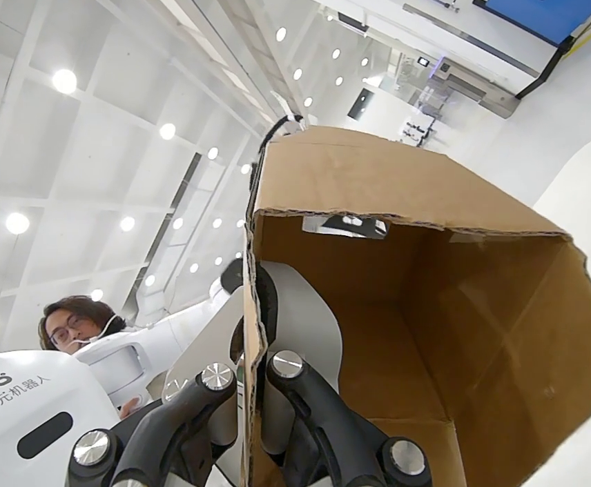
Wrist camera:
1. I'd like to know which is nearer the camera: the point at (x=349, y=48) or the carton near (x=458, y=353). Reply in plain English.
It looks like the carton near (x=458, y=353) is nearer.
2. What's the camera depth reading for the point at (x=459, y=106)? Reply in plain English.
It's roughly 4.69 m from the lens.
3. How far away does the point at (x=98, y=471) sit from the point where this was shot? Reply in plain English.
About 0.06 m.
4. The point at (x=320, y=356) is how far from the camera? Reply in plain English.
Roughly 0.10 m from the viewpoint.
5. Compute the depth of the point at (x=123, y=203) in camera coordinates. Reply in plain English.
3.91 m from the camera.
6. I'd like the distance from the camera to the point at (x=380, y=261). Reply in plain English.
Somewhere near 0.26 m.
7. So how far away from us is the point at (x=88, y=142) in this picture? Reply in plain English.
It's about 3.22 m away.
